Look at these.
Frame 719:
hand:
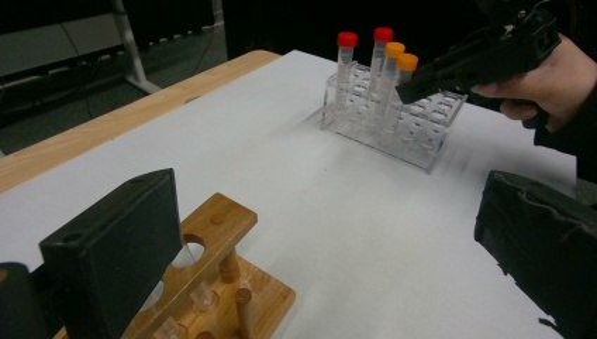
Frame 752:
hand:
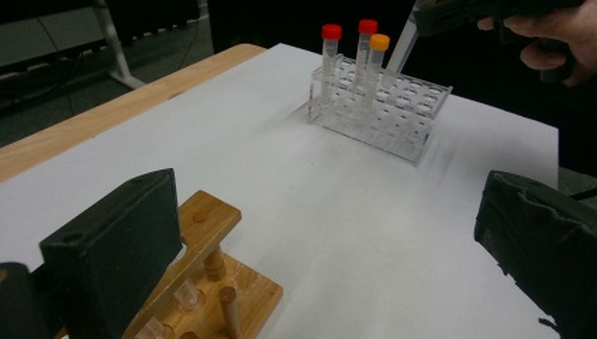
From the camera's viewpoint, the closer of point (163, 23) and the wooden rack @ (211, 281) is the wooden rack @ (211, 281).
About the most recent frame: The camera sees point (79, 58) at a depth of 72.3 inches.
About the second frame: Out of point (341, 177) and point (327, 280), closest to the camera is point (327, 280).
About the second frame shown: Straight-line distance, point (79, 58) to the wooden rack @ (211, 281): 85.6 inches.
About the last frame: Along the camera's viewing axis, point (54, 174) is 12.8 inches out.
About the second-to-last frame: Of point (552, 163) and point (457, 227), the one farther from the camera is point (552, 163).
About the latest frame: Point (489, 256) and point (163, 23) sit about 98.5 inches from each other.
